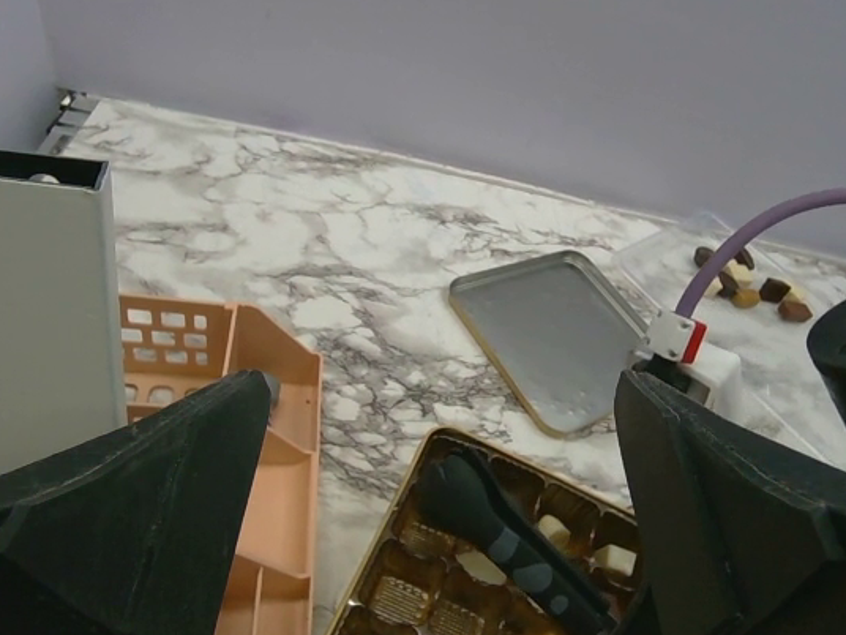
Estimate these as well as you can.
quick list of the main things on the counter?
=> orange organizer, metal tray, gold-rimmed compartment tray, black-handled utensil, small brown and cream chunks
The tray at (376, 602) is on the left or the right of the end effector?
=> Left
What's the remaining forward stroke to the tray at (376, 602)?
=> 2.6 centimetres
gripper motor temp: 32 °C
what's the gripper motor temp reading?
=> The gripper motor is at 32 °C.
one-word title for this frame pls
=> Countertop
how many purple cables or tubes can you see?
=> There's one, curving in from the right.
